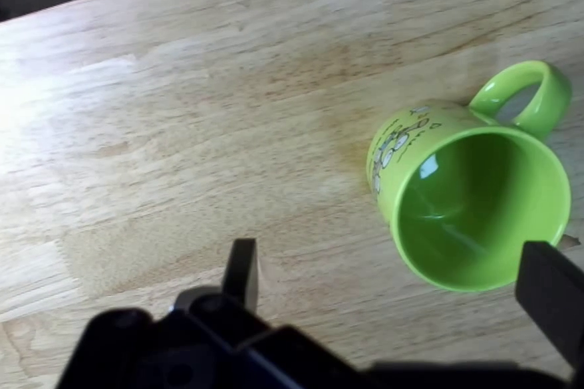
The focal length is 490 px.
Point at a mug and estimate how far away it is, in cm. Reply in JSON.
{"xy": [466, 174], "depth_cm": 31.7}
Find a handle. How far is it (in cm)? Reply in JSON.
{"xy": [543, 112], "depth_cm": 23.3}
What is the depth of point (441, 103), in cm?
29.5
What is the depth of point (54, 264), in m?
0.343
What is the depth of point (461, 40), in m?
0.298
